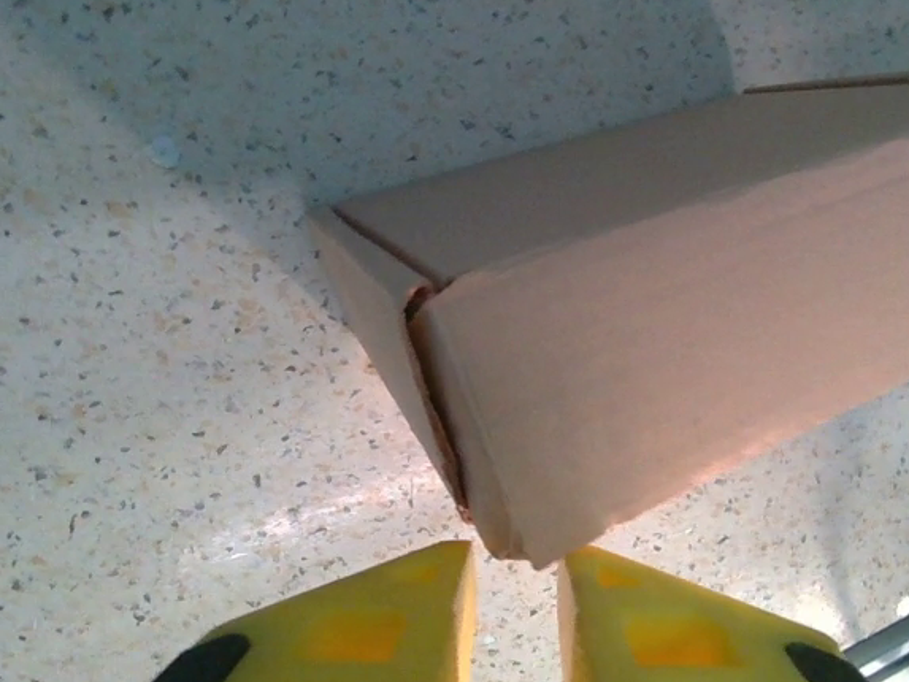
Question: sideways move needed to align with the box at pixel (600, 318)?
Answer: Right 0.4 in.

Question: What up/down adjustment of the end effector, in its own frame, centers it on the box at pixel (600, 318)?
Answer: Up 1.6 in.

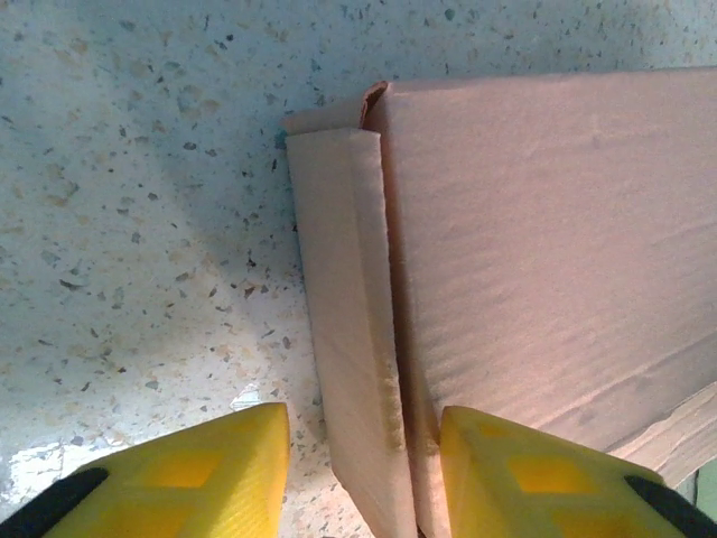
Question: sideways move needed to align with the paper box at pixel (509, 234)?
Answer: Right 1.2 in.

Question: What up/down adjustment of the end effector, in its own frame, centers it on the paper box at pixel (509, 234)?
Answer: Up 1.4 in.

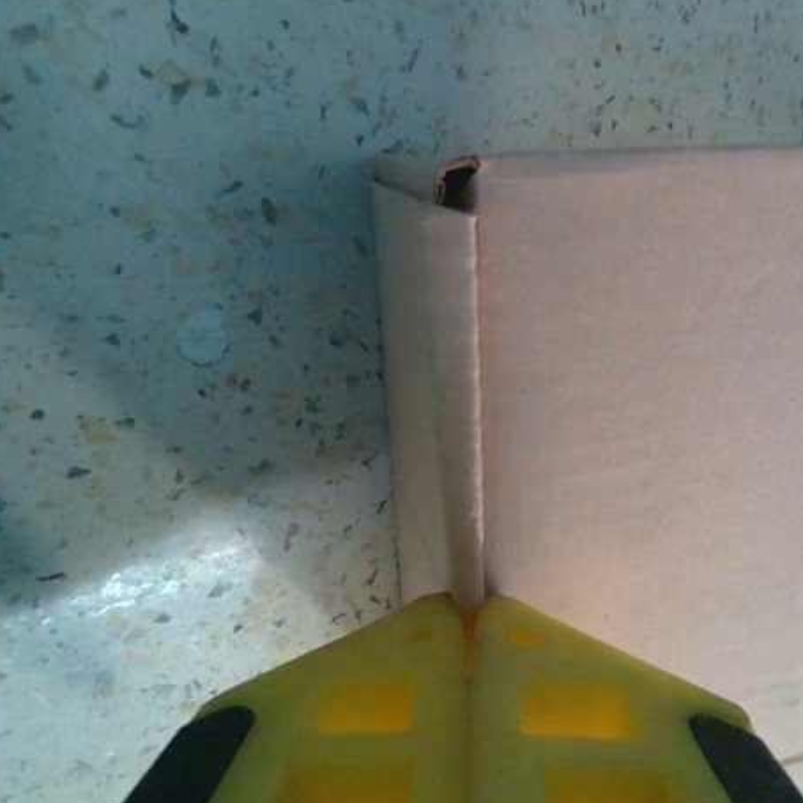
Question: sideways move needed to align with the box at pixel (710, 388)?
Answer: Right 1.3 in.

Question: What up/down adjustment of the end effector, in its own frame, centers it on the box at pixel (710, 388)?
Answer: Up 1.1 in.

